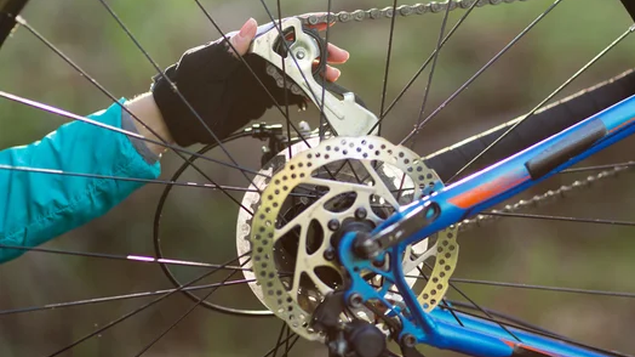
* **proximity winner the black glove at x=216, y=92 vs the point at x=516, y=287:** The black glove at x=216, y=92.
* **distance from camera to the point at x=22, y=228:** 0.95 m.
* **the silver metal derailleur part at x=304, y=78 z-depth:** 0.88 m.
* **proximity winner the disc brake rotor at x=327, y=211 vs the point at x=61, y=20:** The disc brake rotor at x=327, y=211.
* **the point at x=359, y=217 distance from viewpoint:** 0.80 m.
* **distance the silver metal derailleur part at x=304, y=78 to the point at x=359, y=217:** 0.14 m.
